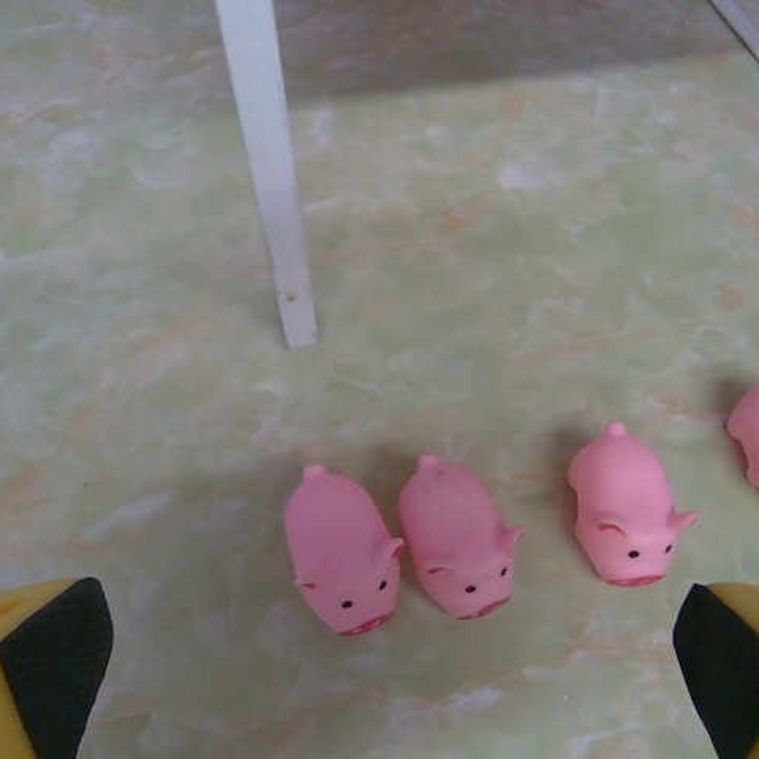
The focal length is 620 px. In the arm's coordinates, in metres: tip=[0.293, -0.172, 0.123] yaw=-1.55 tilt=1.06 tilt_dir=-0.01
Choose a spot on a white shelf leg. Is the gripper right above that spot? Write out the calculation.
White shelf leg: at (269, 174)
Spot straight below the gripper: (374, 663)
Error right in the image: about -0.033 m
Error up in the image: about 0.107 m
Image right, in the arm's axes = (cos(yaw), sin(yaw)) = (cos(-1.55), sin(-1.55)) = (0.021, -1.000)
Image up, in the arm's axes = (-sin(yaw), cos(yaw)) = (1.000, 0.021)
Move = error right * image right + error up * image up = -0.033 * (0.021, -1.000) + 0.107 * (1.000, 0.021) = (0.106, 0.035) m
New position = tip + move = (0.293, -0.172) + (0.106, 0.035) = (0.399, -0.137) m
Length of the move = sqrt(0.106^2 + 0.035^2) = 0.112 m
Lined up (within 0.02 m)? 0.112 >= 0.02, so no
